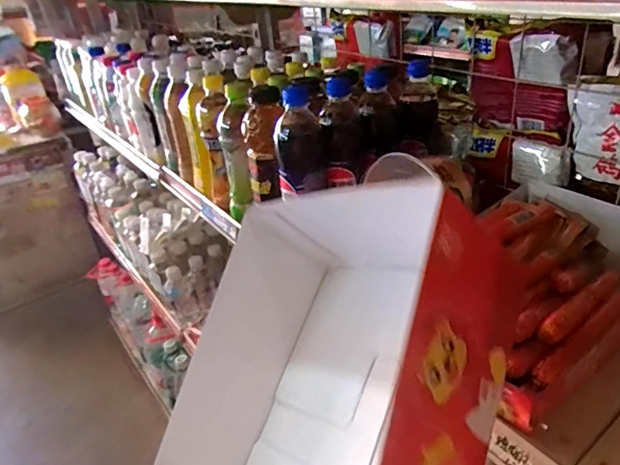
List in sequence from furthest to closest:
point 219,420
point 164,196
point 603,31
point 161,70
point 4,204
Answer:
point 4,204
point 164,196
point 161,70
point 603,31
point 219,420

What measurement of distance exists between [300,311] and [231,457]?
0.12m

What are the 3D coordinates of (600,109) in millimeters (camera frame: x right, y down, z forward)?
(325, -138, 495)

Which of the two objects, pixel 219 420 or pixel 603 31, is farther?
pixel 603 31

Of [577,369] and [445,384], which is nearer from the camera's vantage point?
[445,384]

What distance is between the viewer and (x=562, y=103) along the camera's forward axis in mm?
555

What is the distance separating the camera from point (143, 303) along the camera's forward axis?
1586 mm

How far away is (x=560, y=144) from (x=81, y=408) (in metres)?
1.81

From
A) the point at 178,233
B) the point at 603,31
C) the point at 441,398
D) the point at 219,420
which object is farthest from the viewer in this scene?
the point at 178,233

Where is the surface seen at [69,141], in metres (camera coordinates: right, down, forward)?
(-1.060, -0.408, 2.214)

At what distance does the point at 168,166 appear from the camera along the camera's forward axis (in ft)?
3.11

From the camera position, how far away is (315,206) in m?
0.39

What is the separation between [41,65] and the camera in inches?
88.99

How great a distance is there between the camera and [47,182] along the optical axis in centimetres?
219.1

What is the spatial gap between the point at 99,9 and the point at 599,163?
4.588ft

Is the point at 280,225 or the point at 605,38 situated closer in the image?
the point at 280,225

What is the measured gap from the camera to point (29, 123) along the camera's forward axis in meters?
2.01

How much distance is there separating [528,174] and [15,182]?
7.052ft

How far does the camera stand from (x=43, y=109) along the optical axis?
2.09 m

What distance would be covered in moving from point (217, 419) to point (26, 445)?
1.70 m

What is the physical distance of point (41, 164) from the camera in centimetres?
210.8

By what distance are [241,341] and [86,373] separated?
1757 millimetres

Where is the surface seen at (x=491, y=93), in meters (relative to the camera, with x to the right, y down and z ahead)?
(0.245, -0.188, 0.611)
